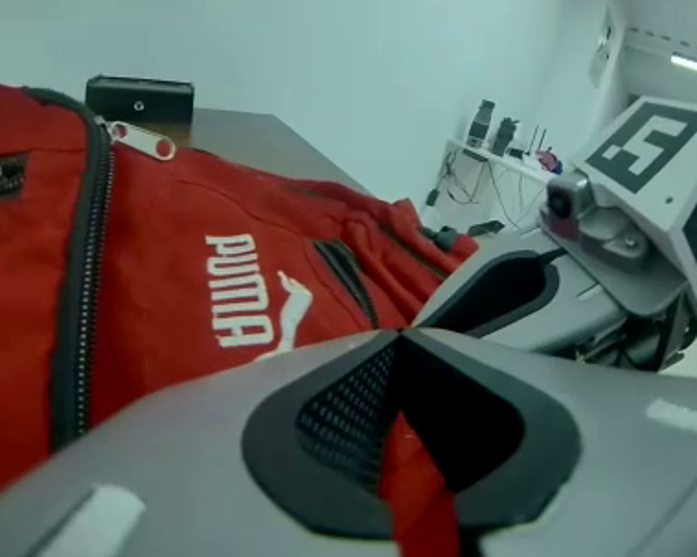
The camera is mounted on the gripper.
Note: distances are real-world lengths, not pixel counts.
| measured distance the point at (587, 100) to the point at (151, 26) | 115.8 in |
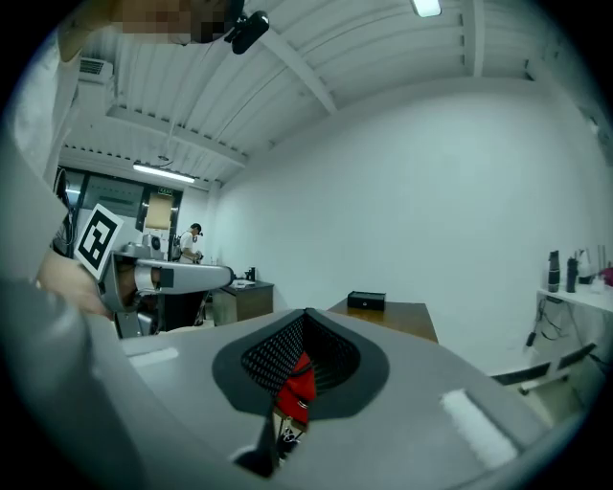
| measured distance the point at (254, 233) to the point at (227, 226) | 44.4 in |
